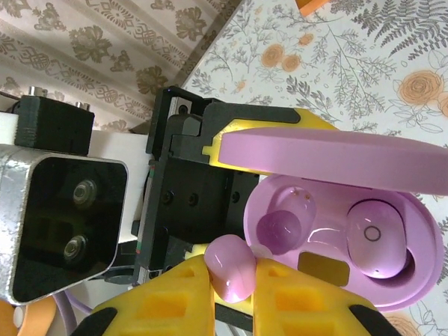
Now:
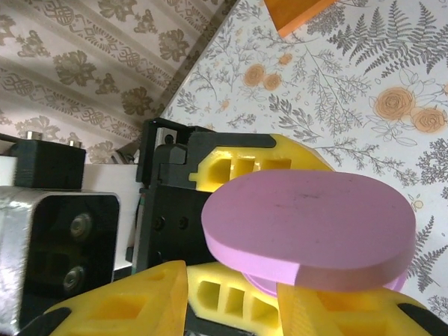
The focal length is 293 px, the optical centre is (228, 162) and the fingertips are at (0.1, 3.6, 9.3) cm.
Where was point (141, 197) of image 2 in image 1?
[151, 169]
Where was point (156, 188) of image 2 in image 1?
[167, 160]
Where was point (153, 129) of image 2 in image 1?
[167, 98]
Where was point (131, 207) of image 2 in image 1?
[139, 179]
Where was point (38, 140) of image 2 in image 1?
[42, 97]
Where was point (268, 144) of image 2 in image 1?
[292, 119]
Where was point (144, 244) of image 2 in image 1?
[151, 218]
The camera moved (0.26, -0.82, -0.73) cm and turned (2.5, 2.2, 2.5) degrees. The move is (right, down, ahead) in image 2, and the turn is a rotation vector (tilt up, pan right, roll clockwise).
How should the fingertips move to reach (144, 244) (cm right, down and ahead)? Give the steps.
In image 1: (151, 218)
Lens distortion: small
Without the rotation = (151, 218) rotated by (-2.5, -2.2, -2.5) degrees = (141, 236)
Parallax in y = 236 - 244 = -8 px, too small to triangulate
Depth ≈ 13.3 cm
Right of the camera = (x - centre x) * depth / focal length = (144 - 228) * 13.3 / 293 = -3.8 cm
Down from the camera = (y - centre y) * depth / focal length = (244 - 162) * 13.3 / 293 = 3.7 cm
Offset = (right, down, depth) - fingertips = (-3.8, 3.7, 13.3) - (0.1, 3.6, 9.3) = (-3.9, 0.1, 4.0) cm
Between the fingers? no
